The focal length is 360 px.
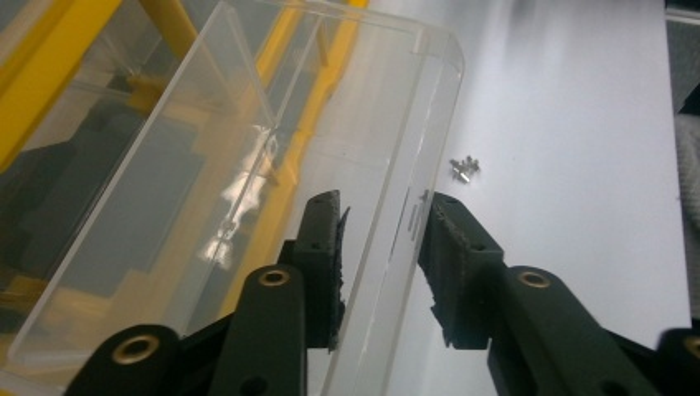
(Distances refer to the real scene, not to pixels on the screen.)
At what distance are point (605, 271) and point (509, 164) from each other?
0.359 feet

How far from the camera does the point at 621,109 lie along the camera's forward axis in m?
0.323

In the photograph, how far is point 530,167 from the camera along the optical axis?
0.306m

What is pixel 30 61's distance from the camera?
0.086m

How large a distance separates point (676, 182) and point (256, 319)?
0.371m

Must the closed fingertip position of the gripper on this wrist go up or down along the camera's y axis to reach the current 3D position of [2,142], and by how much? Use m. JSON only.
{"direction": "up", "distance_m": 0.021}

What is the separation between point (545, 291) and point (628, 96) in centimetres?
35.8

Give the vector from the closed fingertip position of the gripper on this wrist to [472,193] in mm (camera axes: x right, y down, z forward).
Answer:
(93, -11, 186)

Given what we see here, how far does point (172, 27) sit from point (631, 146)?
0.358m

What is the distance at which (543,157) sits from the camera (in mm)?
309

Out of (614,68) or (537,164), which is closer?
(537,164)

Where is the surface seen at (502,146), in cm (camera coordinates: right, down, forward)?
(13.4, -4.6, 31.5)

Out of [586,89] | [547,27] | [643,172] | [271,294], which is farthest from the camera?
[547,27]

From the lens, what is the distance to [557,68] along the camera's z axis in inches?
13.50

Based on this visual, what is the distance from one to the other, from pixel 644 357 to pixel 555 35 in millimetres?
386

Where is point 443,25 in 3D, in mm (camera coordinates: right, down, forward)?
(97, -180, 372)

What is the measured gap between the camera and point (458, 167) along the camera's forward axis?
12.16 inches

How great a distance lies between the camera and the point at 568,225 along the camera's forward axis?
286 mm

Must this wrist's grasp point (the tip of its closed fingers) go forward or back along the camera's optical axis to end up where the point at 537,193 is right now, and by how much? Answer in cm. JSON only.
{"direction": "forward", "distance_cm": 18.4}

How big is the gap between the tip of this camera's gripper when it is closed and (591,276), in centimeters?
24.1

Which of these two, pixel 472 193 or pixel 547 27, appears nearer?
pixel 472 193

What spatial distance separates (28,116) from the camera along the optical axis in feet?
0.290

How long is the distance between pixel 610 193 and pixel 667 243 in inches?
2.11

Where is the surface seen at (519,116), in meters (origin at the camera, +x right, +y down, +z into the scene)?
(0.154, -0.075, 0.325)

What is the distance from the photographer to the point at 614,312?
262 millimetres

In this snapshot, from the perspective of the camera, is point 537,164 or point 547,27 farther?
point 547,27

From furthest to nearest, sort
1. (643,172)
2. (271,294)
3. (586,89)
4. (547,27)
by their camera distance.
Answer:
(547,27) > (586,89) > (643,172) > (271,294)
